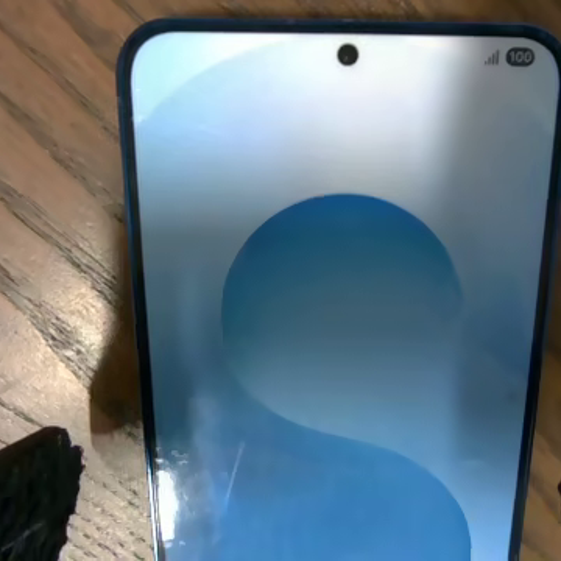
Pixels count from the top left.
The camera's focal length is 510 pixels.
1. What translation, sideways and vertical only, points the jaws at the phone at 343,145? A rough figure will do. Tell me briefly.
Shift 0 in right and 2 in up.
